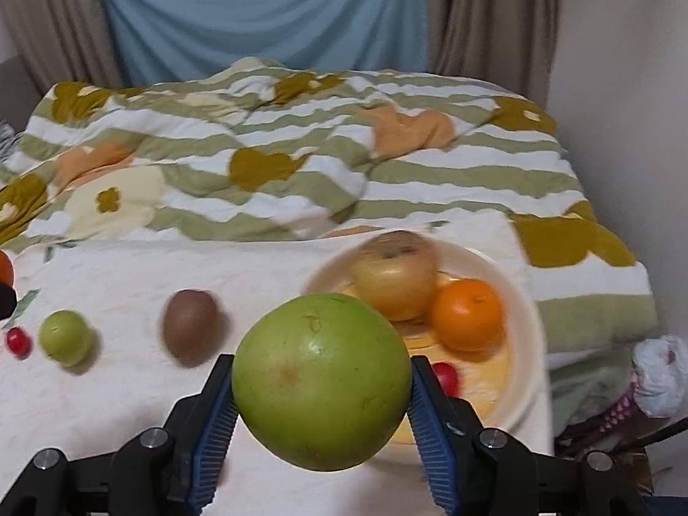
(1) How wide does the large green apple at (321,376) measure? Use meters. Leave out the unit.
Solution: 0.049
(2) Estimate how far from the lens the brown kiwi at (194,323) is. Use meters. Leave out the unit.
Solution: 0.289
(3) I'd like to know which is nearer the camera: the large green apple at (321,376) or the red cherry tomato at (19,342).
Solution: large green apple
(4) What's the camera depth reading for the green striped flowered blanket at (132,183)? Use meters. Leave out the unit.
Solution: 0.767
